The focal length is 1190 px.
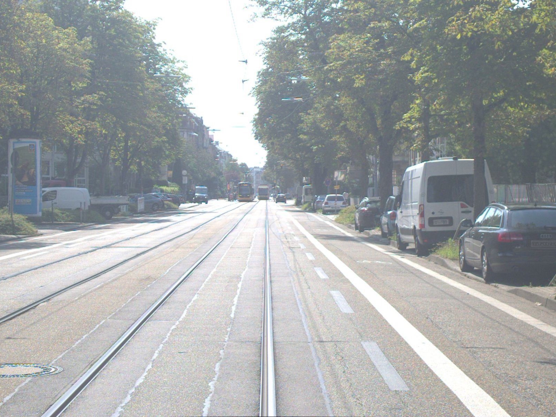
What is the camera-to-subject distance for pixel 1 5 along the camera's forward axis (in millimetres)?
38249

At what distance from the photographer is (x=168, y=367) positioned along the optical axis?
1030 centimetres

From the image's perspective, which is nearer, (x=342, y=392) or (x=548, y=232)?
(x=342, y=392)

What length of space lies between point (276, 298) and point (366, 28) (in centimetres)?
2859

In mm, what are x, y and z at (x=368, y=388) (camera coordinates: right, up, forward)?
(701, -1387, 9266)

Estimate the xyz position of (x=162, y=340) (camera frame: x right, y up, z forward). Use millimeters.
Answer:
(-1162, -1326, 12008)

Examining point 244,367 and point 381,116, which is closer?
point 244,367

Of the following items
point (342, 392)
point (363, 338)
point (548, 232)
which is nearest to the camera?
point (342, 392)

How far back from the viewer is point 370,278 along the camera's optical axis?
21.1 meters

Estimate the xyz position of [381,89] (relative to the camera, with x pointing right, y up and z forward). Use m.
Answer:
(3.73, 4.29, 43.09)

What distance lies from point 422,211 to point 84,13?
42.6m

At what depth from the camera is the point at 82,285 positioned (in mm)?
19118

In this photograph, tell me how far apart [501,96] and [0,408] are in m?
22.6

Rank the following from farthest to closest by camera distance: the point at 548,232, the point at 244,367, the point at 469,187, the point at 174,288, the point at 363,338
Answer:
the point at 469,187, the point at 548,232, the point at 174,288, the point at 363,338, the point at 244,367

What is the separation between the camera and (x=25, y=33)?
41297 millimetres

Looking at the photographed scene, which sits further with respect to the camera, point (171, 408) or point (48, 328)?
point (48, 328)

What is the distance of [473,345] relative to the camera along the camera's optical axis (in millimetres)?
12208

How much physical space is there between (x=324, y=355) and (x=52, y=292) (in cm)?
776

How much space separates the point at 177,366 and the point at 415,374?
2.04m

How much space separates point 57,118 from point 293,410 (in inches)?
1953

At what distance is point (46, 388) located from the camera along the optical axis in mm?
9014

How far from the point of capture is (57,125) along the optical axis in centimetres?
5705

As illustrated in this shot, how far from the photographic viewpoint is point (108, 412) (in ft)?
26.9
